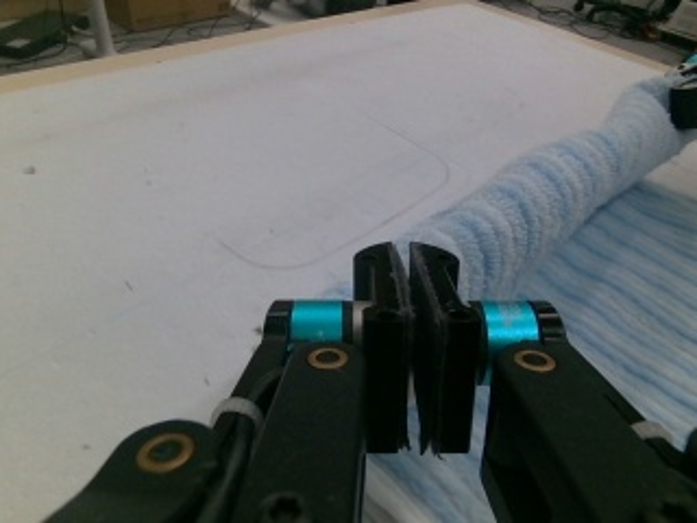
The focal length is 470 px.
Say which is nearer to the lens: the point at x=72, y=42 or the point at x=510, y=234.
The point at x=510, y=234.
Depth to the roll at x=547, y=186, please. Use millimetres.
204 millimetres.
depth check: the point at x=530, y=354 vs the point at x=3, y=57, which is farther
The point at x=3, y=57.
